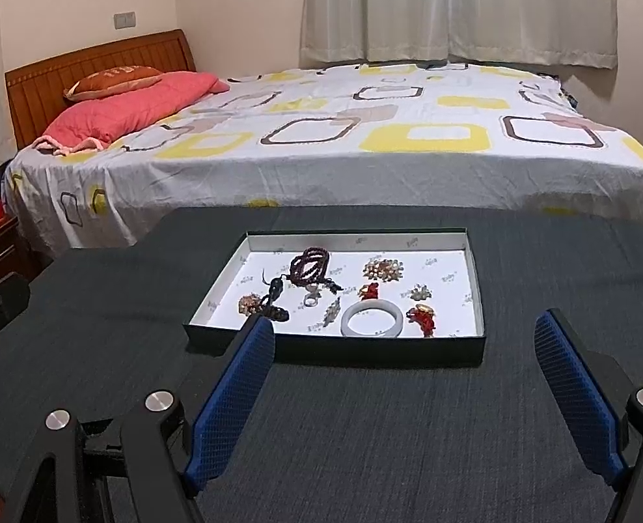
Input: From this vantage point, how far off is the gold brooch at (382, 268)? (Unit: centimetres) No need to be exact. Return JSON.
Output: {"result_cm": 51}
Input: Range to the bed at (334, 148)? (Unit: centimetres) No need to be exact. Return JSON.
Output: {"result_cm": 76}
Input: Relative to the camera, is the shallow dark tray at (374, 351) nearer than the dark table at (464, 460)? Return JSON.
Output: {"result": false}
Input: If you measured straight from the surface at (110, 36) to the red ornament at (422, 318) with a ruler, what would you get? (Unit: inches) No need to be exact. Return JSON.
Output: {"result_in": 84}
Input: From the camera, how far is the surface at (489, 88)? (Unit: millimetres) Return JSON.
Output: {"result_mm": 1213}
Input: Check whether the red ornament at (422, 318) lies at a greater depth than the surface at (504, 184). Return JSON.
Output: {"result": false}
